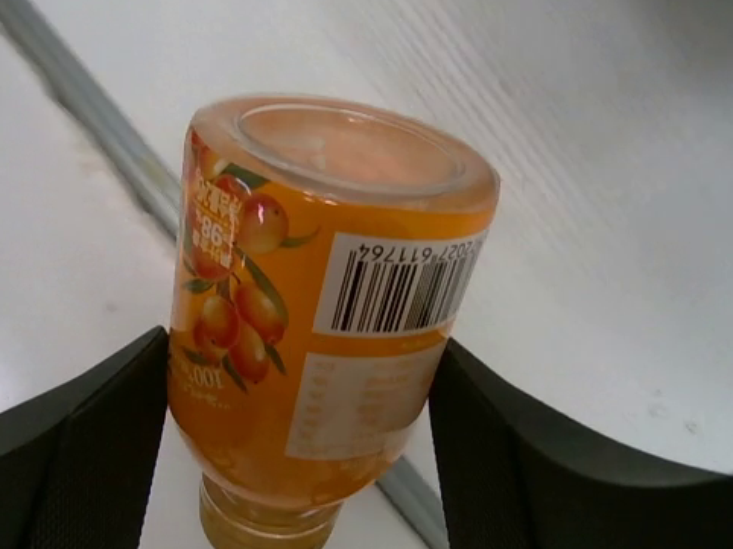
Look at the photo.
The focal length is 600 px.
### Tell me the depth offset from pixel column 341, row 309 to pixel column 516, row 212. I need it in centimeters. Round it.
About 13 cm.

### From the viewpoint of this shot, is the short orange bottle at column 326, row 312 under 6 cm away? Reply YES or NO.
NO.

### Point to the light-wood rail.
No light-wood rail in view.

